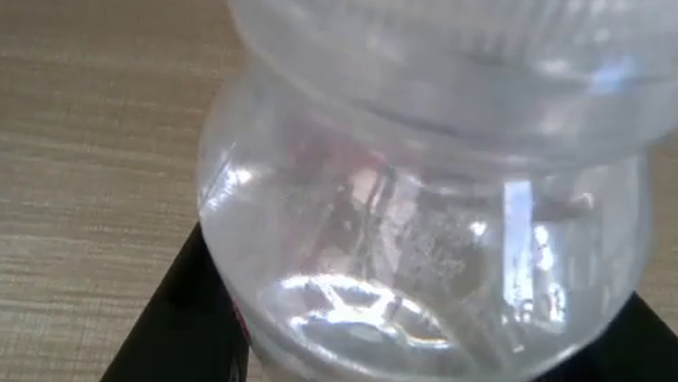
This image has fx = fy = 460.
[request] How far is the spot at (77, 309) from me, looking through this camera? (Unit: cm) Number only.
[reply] 18.0
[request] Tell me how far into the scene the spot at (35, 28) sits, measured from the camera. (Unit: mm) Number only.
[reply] 234
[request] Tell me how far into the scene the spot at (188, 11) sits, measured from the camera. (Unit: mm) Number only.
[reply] 259
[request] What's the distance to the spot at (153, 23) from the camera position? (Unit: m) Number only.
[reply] 0.251
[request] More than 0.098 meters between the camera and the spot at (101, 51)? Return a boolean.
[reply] true
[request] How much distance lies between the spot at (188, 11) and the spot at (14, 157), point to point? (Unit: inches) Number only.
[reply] 4.8
